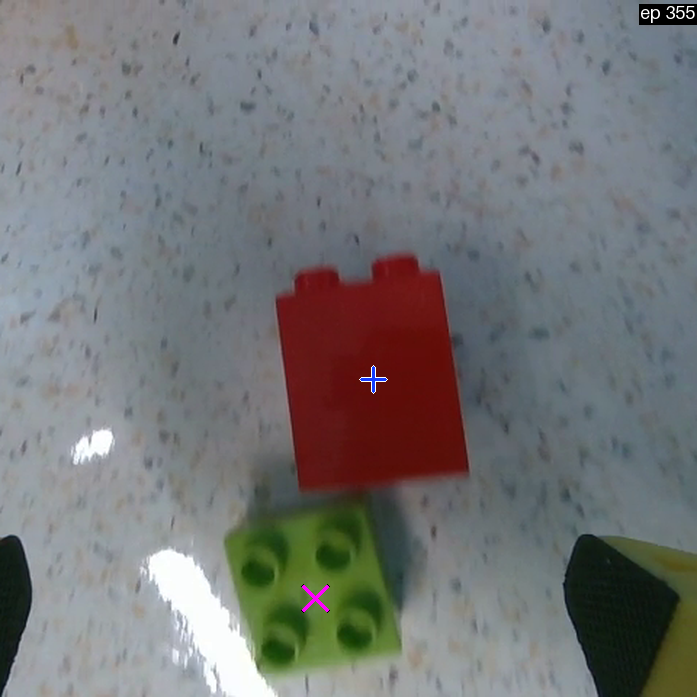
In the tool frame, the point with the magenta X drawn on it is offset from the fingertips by zero inches right, one inch down and one inch forward.
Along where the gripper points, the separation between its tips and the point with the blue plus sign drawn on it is one inch.
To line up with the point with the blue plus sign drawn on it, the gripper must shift right.
